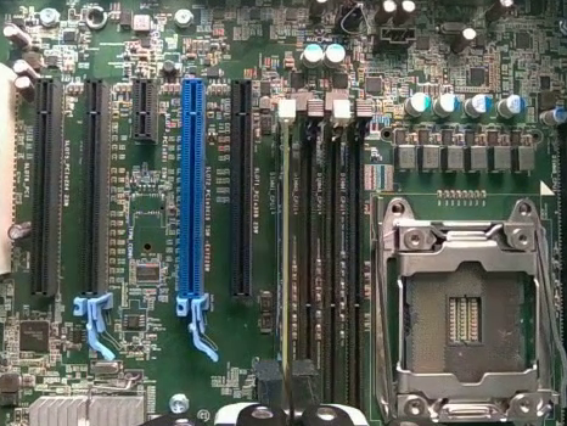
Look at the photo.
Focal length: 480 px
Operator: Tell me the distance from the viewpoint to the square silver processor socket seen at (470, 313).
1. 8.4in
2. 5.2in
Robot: 1.
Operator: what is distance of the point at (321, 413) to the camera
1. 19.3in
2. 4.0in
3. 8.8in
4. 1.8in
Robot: 2.
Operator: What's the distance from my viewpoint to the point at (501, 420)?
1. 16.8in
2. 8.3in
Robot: 2.
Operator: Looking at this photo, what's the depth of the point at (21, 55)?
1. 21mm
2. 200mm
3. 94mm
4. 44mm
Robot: 2.
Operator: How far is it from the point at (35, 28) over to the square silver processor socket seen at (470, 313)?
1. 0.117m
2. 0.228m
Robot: 2.
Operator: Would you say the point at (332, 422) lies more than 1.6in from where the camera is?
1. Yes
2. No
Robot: 1.
